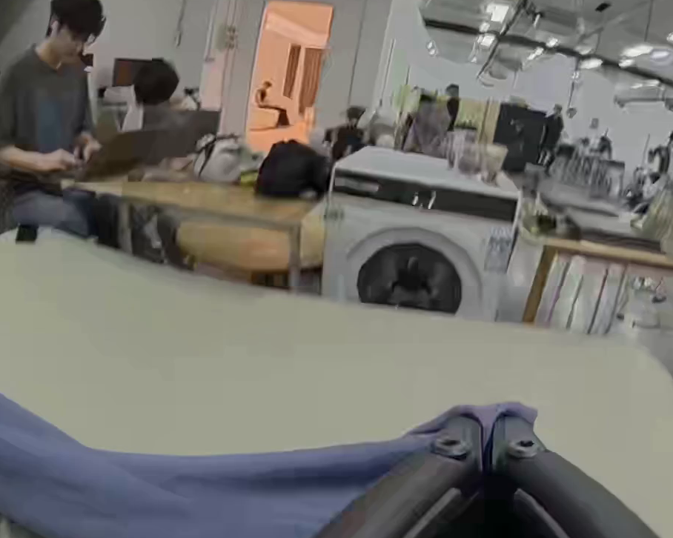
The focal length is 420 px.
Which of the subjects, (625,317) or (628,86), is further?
(628,86)

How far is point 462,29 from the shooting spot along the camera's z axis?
270.62 inches

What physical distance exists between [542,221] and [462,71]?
707.1 centimetres

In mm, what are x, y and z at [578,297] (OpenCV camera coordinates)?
(1471, 198, 2290)

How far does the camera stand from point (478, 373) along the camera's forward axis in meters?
0.805

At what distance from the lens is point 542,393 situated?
73.6 cm

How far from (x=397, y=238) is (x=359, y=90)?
16.912 ft

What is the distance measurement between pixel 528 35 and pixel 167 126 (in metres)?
7.717

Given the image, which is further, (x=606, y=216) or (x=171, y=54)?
(x=171, y=54)

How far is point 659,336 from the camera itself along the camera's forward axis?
78.92 inches

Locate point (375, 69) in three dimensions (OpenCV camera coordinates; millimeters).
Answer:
(427, -2877, 5702)

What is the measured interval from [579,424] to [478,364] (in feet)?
0.825

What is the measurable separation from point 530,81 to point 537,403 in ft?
24.787

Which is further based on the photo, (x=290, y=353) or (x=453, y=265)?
(x=453, y=265)

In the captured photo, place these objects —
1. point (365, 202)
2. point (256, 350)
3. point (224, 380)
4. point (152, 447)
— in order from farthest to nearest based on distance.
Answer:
point (365, 202) > point (256, 350) > point (224, 380) > point (152, 447)

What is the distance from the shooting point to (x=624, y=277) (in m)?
2.096

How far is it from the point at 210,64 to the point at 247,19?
3.032ft

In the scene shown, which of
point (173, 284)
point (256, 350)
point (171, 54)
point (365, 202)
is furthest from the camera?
point (171, 54)

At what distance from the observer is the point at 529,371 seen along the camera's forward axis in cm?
81.0

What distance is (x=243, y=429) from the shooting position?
63.9 cm

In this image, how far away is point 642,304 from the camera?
2.412m

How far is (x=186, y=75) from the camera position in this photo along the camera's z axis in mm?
5557

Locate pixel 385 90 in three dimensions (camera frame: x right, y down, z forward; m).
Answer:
(0.640, -2.784, 6.217)
